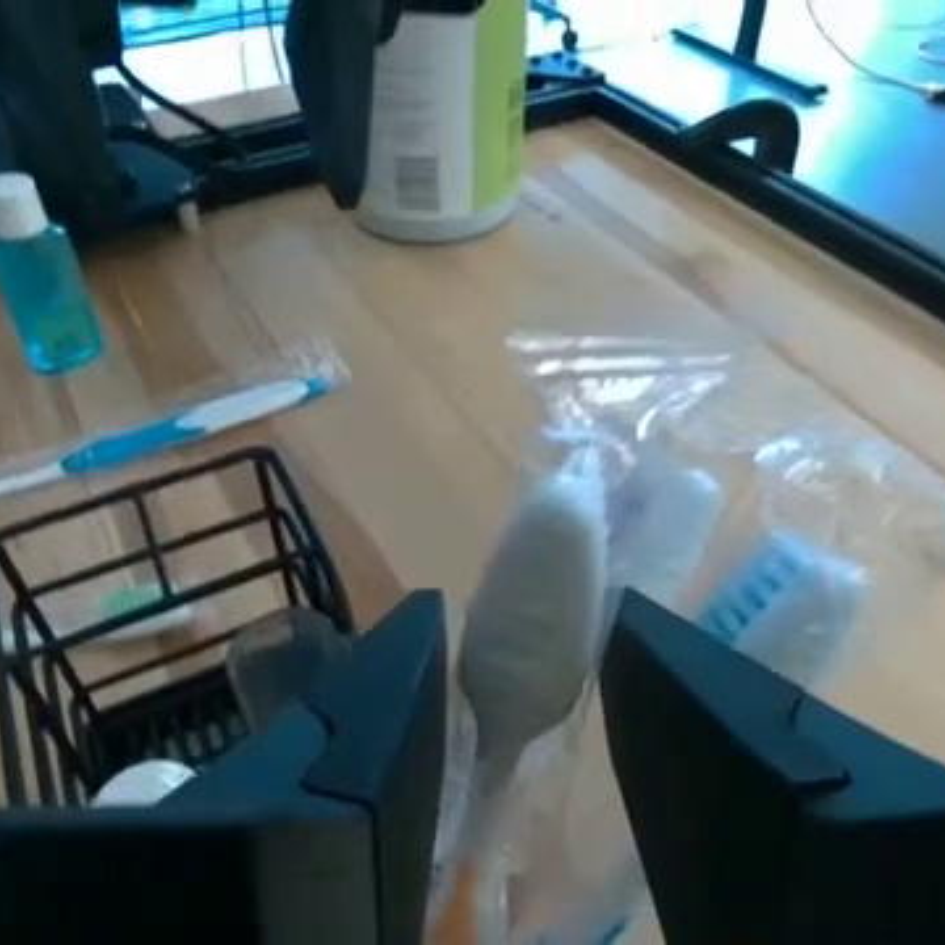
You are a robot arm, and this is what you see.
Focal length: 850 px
Cropping away the half of the image with the small blue bottle at pixel (x=30, y=250), which half would be kept, left or right? Right
If each half of the frame held a separate inventory, which half's inventory, left or right, would contain the small blue bottle at pixel (x=30, y=250)? Left
